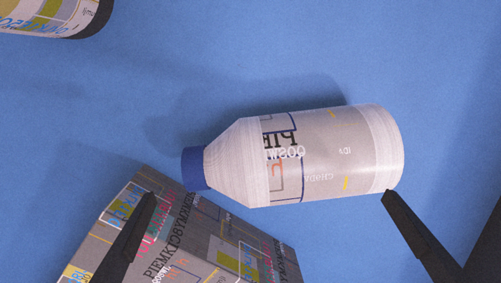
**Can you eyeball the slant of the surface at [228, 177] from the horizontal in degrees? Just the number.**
35

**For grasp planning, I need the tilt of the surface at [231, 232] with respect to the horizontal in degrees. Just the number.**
90

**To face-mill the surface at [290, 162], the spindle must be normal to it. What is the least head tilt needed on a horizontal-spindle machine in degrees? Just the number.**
71

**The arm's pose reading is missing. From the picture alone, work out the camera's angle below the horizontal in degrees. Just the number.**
69

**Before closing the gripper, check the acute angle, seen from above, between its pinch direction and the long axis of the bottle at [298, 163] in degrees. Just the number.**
6

